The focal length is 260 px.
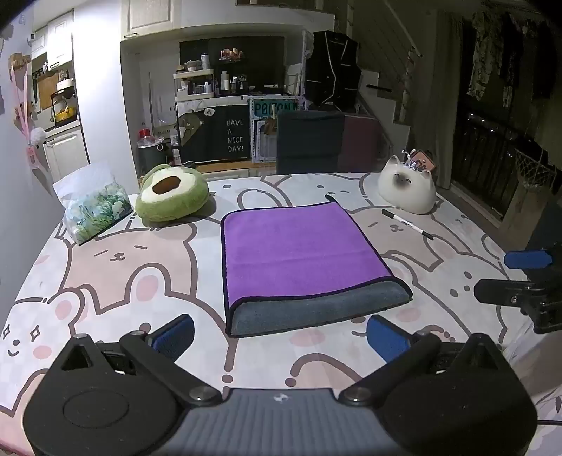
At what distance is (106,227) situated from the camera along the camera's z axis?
55.3 cm

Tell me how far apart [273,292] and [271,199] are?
0.320 metres

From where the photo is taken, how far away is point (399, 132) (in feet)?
7.418

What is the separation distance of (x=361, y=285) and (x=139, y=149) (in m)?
2.264

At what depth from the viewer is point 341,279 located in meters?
0.446

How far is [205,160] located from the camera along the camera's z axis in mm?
2182

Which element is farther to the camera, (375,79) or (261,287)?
(375,79)

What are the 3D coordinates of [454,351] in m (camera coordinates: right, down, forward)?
(0.068, 0.037, 0.081)

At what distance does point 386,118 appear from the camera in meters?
2.135

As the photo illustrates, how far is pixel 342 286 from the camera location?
0.432 m

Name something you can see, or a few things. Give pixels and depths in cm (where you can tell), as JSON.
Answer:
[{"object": "black-capped marker", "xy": [408, 223], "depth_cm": 59.6}, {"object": "avocado plush", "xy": [172, 196], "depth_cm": 52.4}, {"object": "bunny-print table cover", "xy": [141, 267], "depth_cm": 45.8}, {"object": "clear bag", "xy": [95, 210]}, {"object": "dark chair", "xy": [309, 140], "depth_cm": 133.4}, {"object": "purple towel", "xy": [299, 253], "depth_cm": 49.4}]

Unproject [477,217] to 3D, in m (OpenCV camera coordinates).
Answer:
(2.124, -0.421, 2.221)

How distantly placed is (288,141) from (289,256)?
101.8 cm

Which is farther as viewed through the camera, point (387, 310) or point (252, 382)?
point (387, 310)

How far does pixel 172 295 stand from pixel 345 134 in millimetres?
1995

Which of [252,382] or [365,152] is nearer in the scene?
[252,382]

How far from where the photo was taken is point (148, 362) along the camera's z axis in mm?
72

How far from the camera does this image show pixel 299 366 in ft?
1.065
